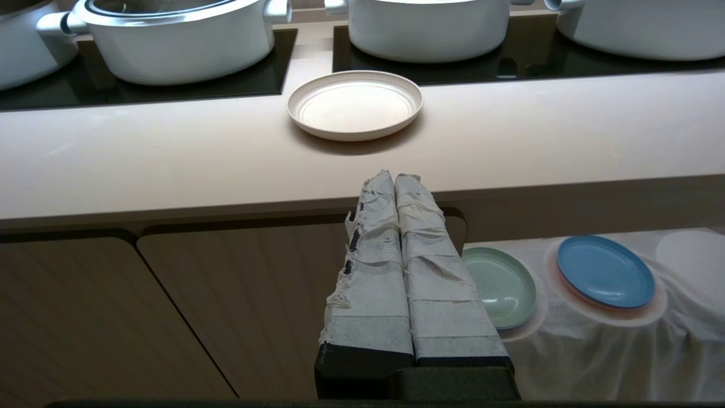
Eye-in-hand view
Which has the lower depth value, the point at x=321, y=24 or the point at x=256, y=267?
point at x=256, y=267

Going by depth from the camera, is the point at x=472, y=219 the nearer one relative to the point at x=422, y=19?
yes

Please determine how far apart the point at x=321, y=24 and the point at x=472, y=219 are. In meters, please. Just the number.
0.665

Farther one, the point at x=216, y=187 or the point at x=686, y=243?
point at x=686, y=243

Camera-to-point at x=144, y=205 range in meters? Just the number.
0.422

